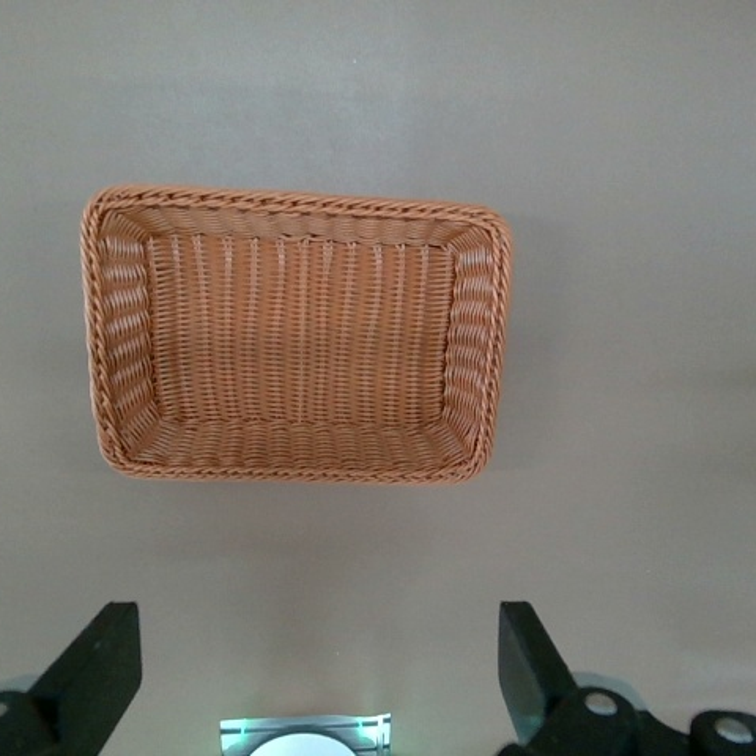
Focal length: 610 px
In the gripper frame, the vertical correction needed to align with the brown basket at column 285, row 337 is 0.070 metres up.
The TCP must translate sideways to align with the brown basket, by 0.058 metres left.
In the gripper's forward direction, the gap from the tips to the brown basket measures 0.406 metres.
